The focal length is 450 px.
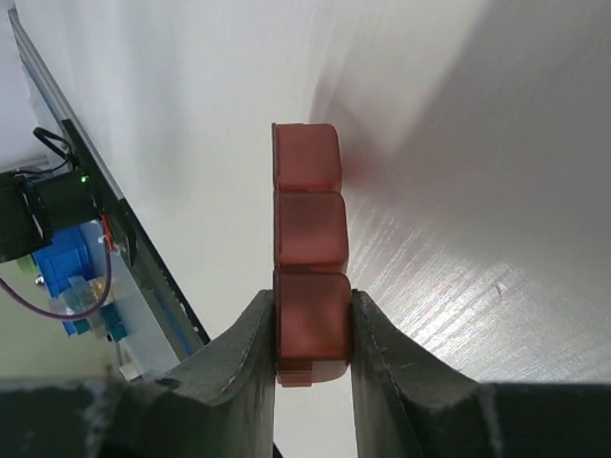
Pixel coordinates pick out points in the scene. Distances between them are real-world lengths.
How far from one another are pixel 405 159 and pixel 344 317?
0.057 meters

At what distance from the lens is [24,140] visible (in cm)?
81.4

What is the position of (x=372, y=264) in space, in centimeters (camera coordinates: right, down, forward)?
(2.7, 1.4, 18.0)

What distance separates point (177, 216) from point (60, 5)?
0.242 meters

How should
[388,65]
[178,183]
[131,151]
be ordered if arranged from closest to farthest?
[388,65] < [178,183] < [131,151]

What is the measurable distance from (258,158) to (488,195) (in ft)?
0.417

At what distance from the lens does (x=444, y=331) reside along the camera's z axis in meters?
0.159

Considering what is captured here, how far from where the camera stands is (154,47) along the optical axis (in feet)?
0.935

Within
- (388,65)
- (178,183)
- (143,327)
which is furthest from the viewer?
(143,327)

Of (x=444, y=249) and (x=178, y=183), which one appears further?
(x=178, y=183)

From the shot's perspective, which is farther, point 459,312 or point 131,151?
point 131,151

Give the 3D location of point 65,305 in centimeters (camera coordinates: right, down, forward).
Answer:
(-40.9, 13.0, 76.8)

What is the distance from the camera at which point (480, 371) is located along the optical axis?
15.1 cm

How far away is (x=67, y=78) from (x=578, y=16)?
0.542 m

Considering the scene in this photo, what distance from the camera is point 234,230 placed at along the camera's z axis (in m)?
0.281

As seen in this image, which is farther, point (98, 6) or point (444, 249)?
point (98, 6)

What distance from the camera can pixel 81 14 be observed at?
384mm

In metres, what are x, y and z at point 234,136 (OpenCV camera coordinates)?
(-0.037, -0.048, 0.239)

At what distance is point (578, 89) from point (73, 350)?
7.180ft

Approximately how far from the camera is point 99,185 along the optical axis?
0.520 meters

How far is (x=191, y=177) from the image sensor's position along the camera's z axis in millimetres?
307

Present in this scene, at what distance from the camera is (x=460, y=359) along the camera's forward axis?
15.7cm

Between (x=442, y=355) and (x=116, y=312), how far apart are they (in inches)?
31.34
